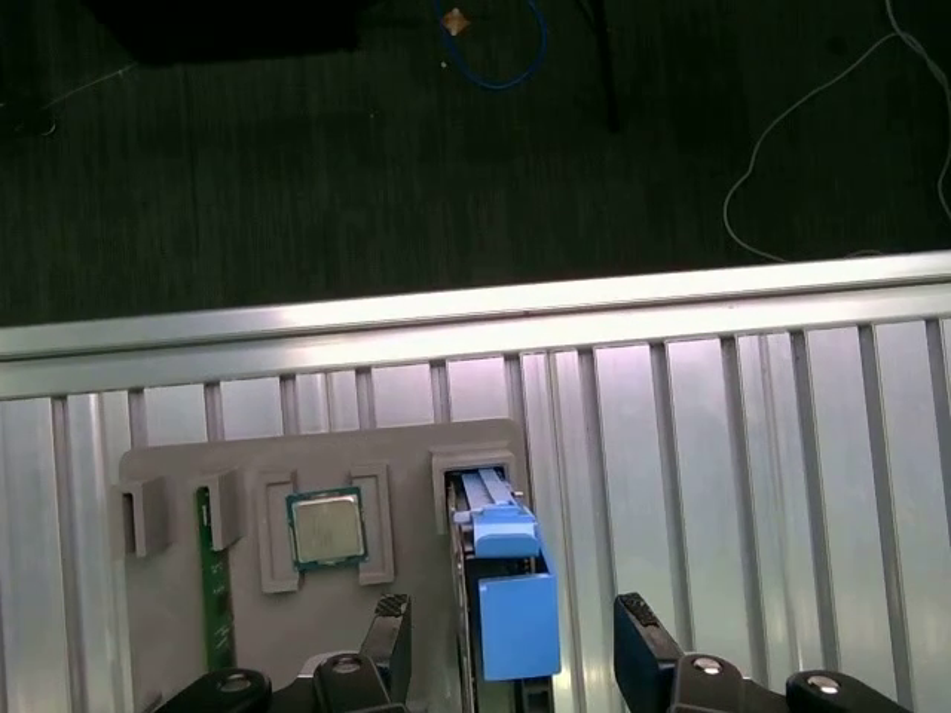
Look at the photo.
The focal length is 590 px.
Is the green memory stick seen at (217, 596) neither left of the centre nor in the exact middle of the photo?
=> No.
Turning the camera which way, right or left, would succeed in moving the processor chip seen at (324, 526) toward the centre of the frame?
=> Left.
